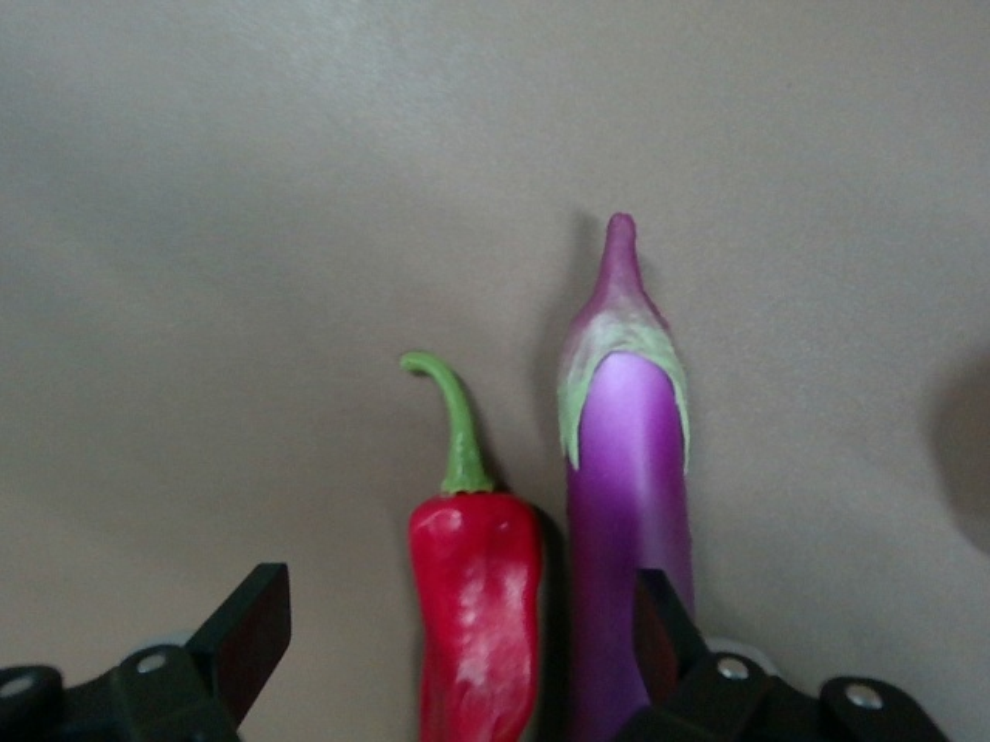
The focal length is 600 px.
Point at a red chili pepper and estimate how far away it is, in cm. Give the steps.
Pixel: (475, 626)
Edge pixels: (409, 549), (543, 543)
Apparent size = sqrt((543 - 409)^2 + (549 - 543)^2) = 134 px
Real size: about 4.0 cm
Distance from the camera = focal length * real size / apparent size = 600 * 4.0 / 134 = 17.9 cm
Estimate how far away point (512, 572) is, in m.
0.174
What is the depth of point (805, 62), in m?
0.178
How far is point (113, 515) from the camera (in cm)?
21.8
